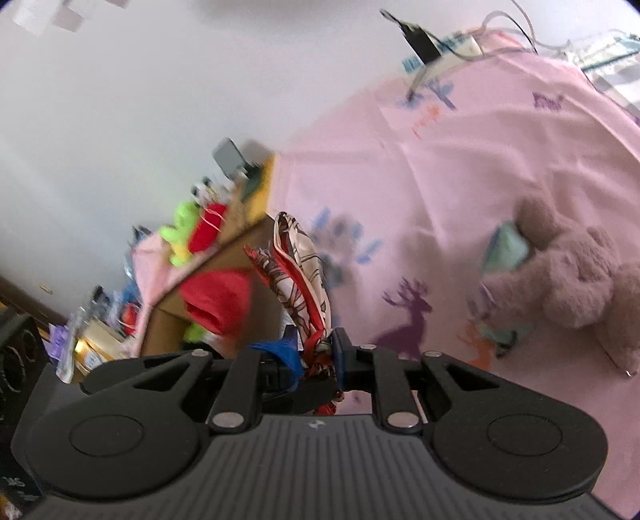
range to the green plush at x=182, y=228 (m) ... 0.736
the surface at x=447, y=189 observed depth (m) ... 0.305
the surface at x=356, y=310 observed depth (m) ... 0.314
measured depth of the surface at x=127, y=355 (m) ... 0.734
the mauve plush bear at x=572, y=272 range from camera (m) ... 0.129
